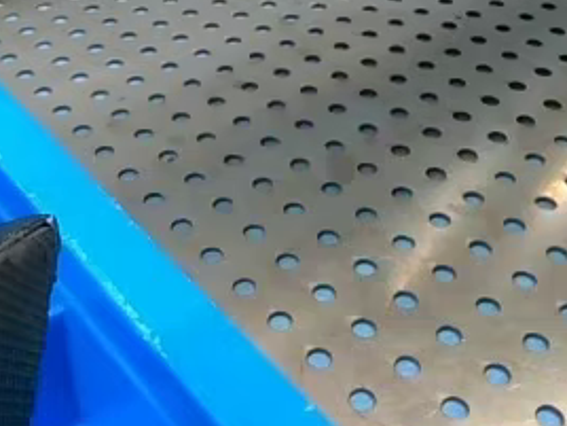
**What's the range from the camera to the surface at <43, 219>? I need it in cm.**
Roughly 10 cm from the viewpoint.

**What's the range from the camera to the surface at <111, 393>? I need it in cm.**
Roughly 15 cm from the viewpoint.

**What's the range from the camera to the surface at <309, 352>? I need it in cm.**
Roughly 20 cm from the viewpoint.

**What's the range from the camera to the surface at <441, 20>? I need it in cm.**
Roughly 32 cm from the viewpoint.

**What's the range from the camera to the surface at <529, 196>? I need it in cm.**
Roughly 25 cm from the viewpoint.

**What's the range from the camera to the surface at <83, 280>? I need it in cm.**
Roughly 14 cm from the viewpoint.

